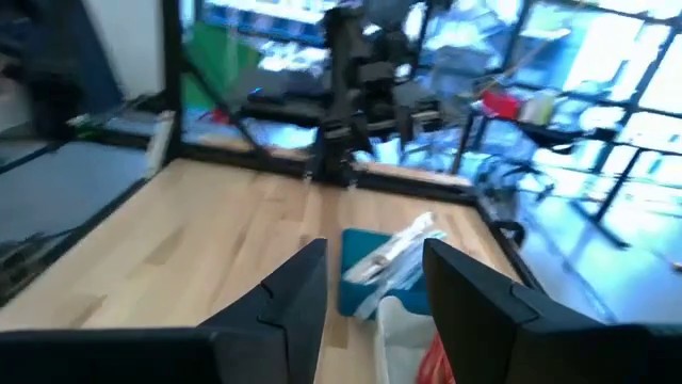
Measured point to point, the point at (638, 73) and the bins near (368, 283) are 15.2 feet apart.
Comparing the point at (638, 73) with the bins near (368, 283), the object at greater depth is the point at (638, 73).
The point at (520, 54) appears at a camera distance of 11.5 feet.
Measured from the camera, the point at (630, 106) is 12.3 feet away.
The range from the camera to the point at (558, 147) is 10.7 feet.
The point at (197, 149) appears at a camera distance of 2.7 feet.
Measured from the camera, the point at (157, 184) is 2.2 feet away.
